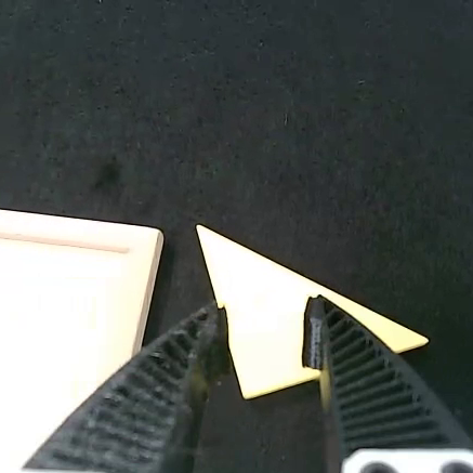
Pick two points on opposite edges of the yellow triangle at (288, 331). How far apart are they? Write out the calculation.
Real size ≈ 4.8 cm
Endpoints: (256, 397), (313, 281)
Size in pixels = √((313 - 256)² + (397 - 281)²) = 129 px
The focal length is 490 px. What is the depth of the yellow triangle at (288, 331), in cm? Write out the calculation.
Depth = focal length × real size / size in pixels = 490 × 4.8 / 129 = 18.2 cm
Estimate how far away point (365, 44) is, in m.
0.237
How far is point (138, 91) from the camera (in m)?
0.228
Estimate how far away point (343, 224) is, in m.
0.202
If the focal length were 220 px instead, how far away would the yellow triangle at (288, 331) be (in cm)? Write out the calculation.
Depth = focal length × real size / size in pixels = 220 × 4.8 / 129 = 8.2 cm
